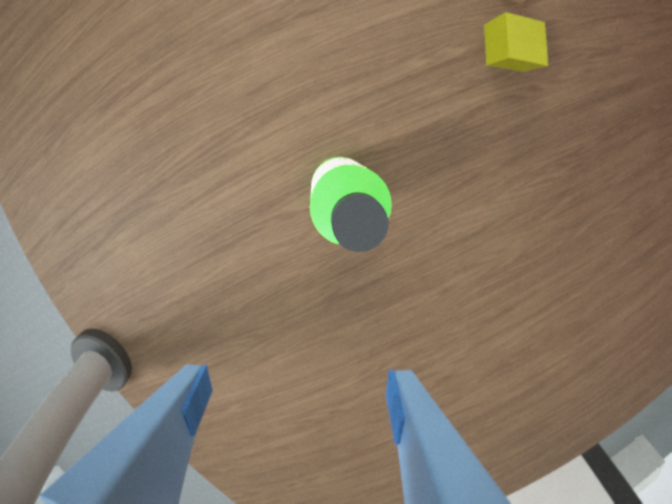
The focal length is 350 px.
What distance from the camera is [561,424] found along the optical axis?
47.2 cm

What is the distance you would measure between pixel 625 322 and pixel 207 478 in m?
0.724

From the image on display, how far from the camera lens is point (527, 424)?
458 mm

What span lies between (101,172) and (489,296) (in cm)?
45.2

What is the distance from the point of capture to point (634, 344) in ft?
1.409

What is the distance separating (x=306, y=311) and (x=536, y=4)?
1.403 feet

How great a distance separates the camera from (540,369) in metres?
0.418

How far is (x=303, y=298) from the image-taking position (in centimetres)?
35.7

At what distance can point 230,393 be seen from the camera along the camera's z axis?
395 mm

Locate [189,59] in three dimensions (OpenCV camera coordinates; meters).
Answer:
(-0.139, -0.183, 0.272)

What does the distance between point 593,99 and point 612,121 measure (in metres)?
0.043

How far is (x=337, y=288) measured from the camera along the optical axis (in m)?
0.355

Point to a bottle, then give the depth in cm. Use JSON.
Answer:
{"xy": [353, 210], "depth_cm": 17.4}

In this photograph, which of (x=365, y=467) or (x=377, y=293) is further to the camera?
(x=365, y=467)

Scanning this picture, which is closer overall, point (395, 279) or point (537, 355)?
point (395, 279)

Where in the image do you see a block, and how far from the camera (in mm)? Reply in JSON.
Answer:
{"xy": [516, 43], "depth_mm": 241}

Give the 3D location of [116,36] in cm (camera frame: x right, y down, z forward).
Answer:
(-22.5, -22.0, 25.4)

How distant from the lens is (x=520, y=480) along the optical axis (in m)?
0.522
